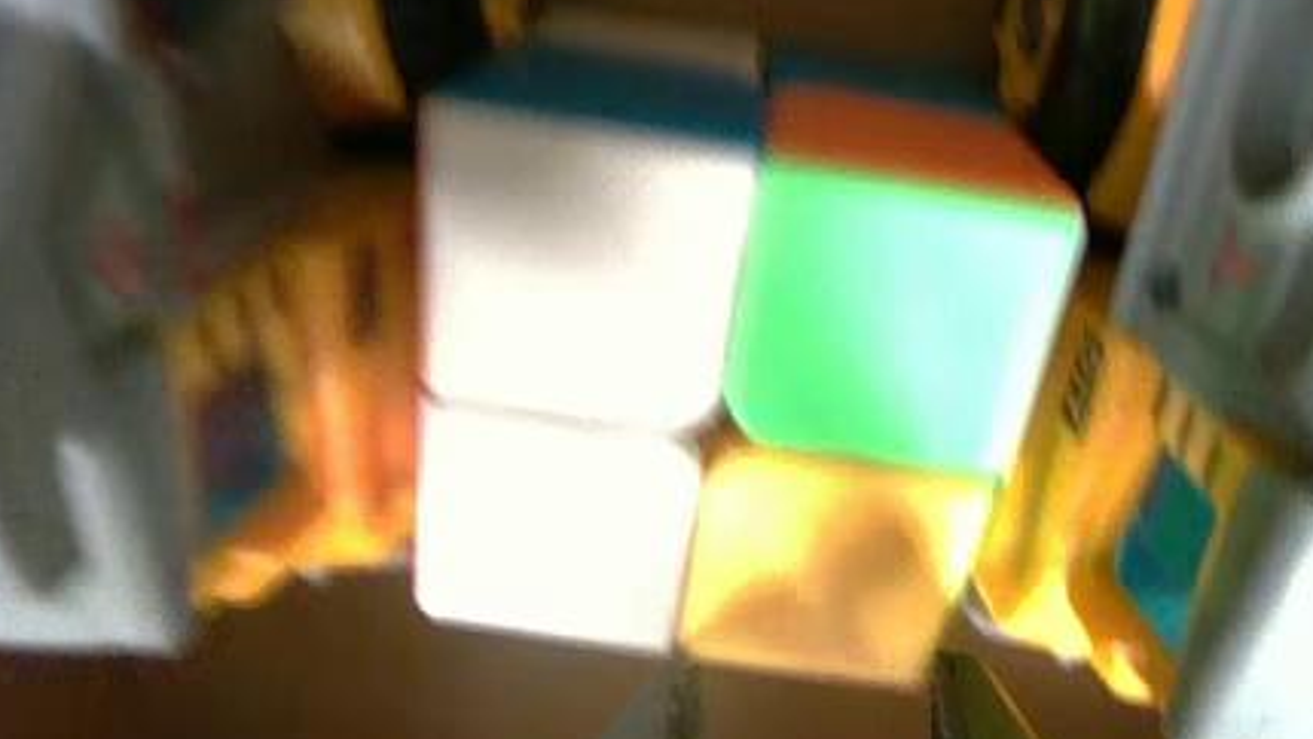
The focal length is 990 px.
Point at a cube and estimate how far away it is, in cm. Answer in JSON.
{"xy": [914, 236], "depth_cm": 7.5}
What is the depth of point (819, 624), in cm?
9.3
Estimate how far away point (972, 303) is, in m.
0.078
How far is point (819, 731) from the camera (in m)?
0.167
